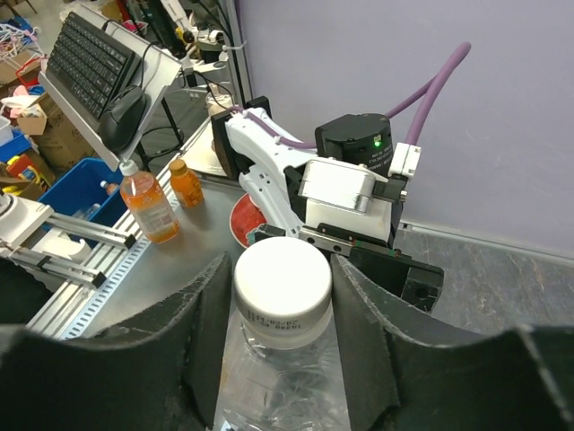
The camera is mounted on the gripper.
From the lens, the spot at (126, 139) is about 53.0 cm away.
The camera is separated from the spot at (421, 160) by 71.7 cm.
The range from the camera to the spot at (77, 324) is 69.4 cm.
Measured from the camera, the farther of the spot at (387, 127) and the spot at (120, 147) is the spot at (120, 147).
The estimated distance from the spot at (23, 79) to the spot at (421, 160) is 315.4 cm.
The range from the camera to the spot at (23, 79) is 267.1 cm.
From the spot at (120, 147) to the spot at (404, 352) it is 56.1 cm.
